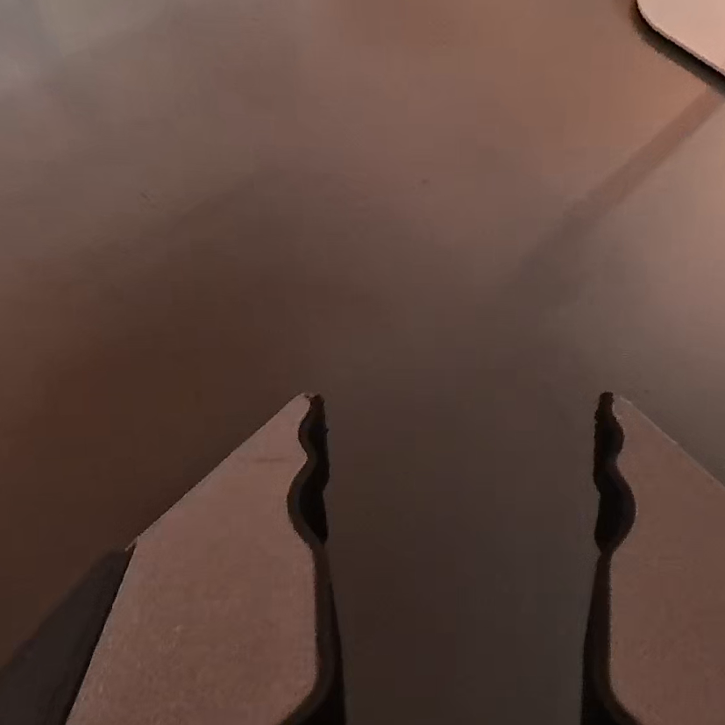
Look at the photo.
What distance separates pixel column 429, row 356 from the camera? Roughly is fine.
roughly 203 mm
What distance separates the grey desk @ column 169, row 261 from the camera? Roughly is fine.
roughly 233 mm
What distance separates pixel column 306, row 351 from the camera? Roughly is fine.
roughly 209 mm
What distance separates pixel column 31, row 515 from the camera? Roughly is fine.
roughly 188 mm
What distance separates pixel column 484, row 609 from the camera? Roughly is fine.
roughly 159 mm
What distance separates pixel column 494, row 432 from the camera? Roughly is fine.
roughly 186 mm
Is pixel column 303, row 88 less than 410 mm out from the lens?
yep
